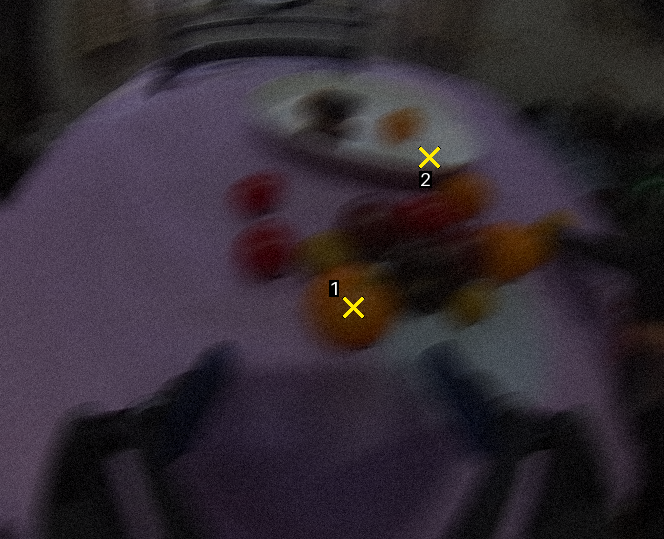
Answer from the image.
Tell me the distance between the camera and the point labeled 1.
11.8 cm
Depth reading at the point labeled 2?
25.6 cm
